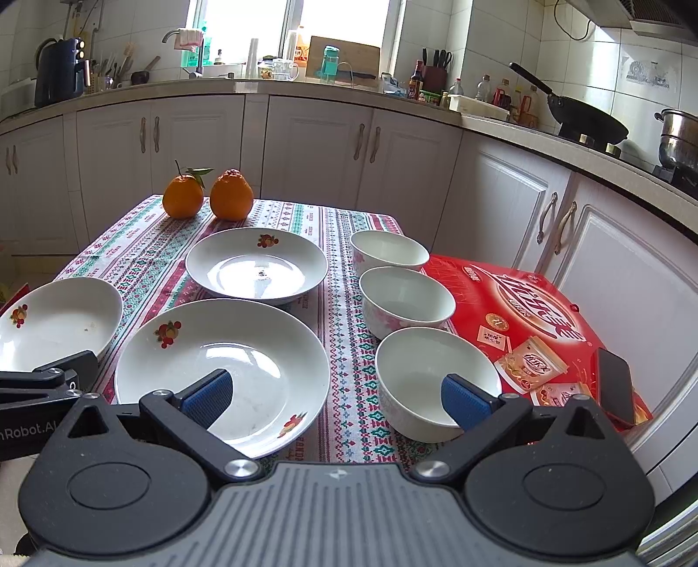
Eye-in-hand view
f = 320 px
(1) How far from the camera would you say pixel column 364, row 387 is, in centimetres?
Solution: It's roughly 29.4cm from the lens.
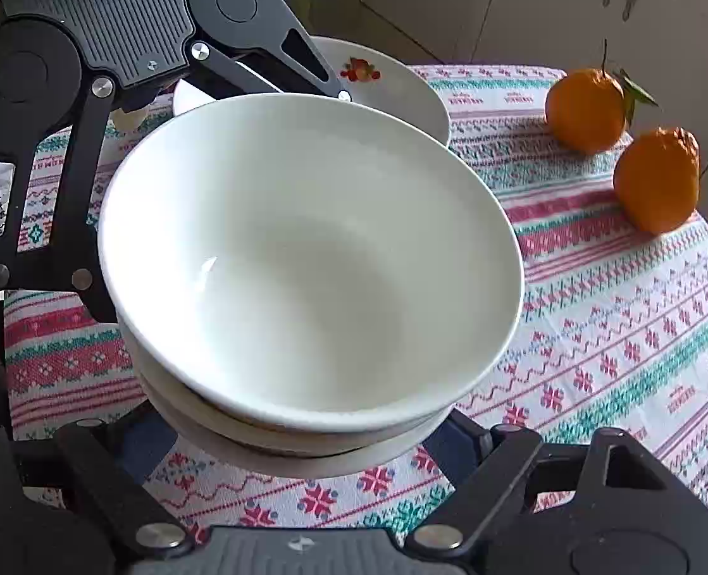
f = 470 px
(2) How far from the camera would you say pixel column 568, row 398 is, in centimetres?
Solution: It's roughly 24.9cm from the lens.
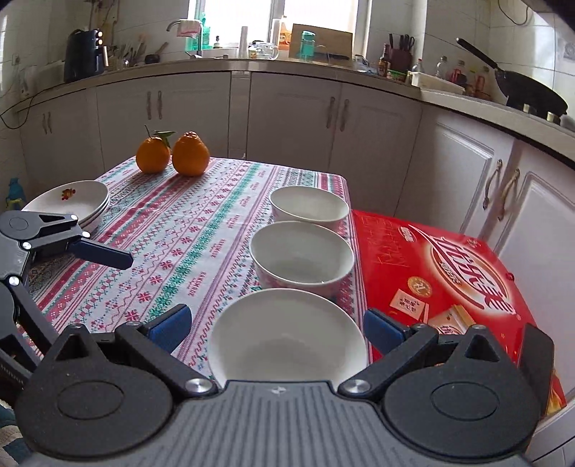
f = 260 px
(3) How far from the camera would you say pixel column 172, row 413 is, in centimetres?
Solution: It's roughly 4.4cm from the lens.
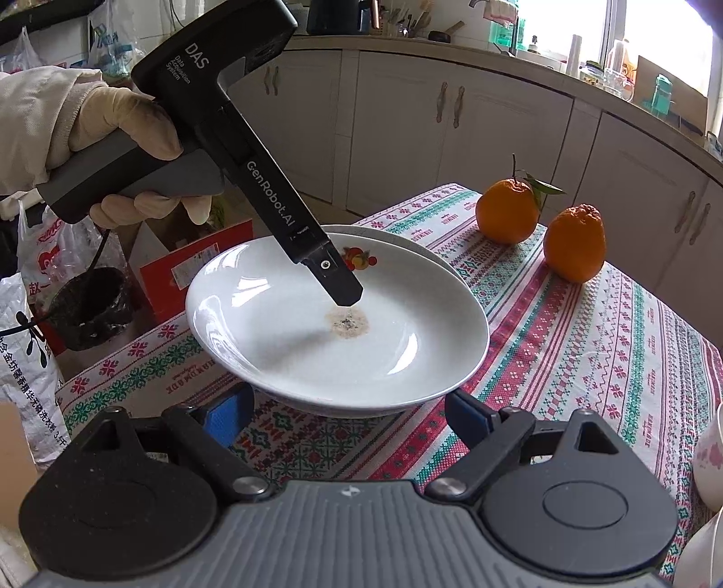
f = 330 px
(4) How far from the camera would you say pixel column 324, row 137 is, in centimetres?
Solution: It's roughly 125.2cm from the lens.
